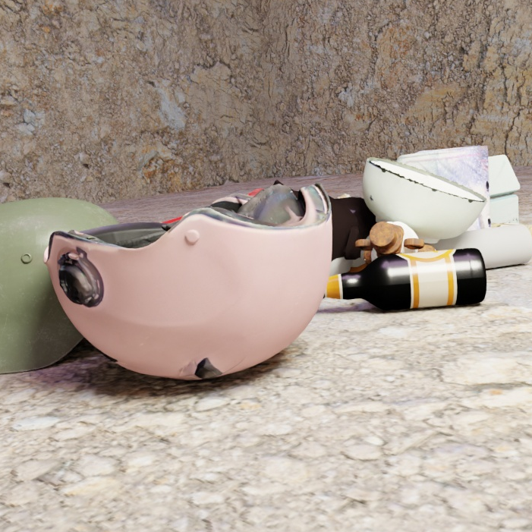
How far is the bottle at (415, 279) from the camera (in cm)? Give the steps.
Edge pixels: (326, 287), (486, 276)
True span ≈ 17.1 cm
Apparent span = √((486 − 326)² + (287 − 276)²) = 160 px
Focal length ≈ 700 px
Depth = focal length × true span / apparent span = 700 × 17.1 / 160 = 74.8 cm
